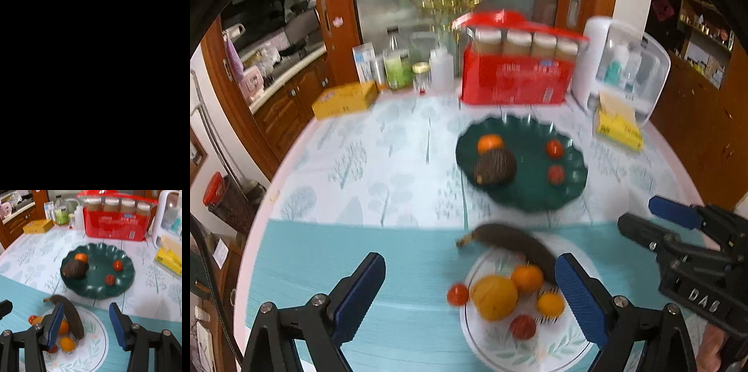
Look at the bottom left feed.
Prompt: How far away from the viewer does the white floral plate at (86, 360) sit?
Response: It's roughly 20.6 cm from the lens.

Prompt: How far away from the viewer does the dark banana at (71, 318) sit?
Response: It's roughly 24.8 cm from the lens.

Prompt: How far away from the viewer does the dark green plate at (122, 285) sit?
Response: It's roughly 31.1 cm from the lens.

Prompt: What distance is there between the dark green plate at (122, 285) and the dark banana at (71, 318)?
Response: roughly 16.8 cm

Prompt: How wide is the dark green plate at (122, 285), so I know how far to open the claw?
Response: Looks like 24.2 cm.

